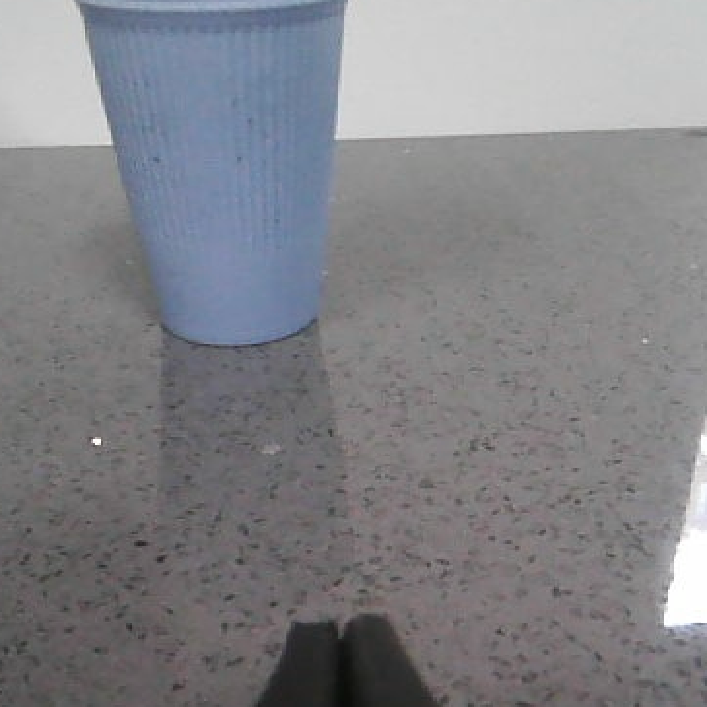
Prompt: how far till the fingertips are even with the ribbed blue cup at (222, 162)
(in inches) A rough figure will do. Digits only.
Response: 7

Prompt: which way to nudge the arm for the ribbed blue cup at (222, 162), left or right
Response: left

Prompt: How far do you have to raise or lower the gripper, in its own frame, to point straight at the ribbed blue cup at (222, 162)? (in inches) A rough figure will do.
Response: up by 2

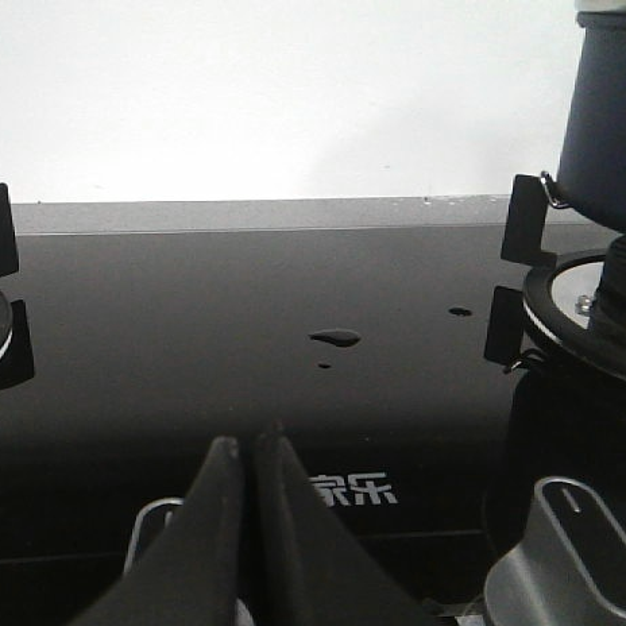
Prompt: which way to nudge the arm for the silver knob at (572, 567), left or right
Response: right

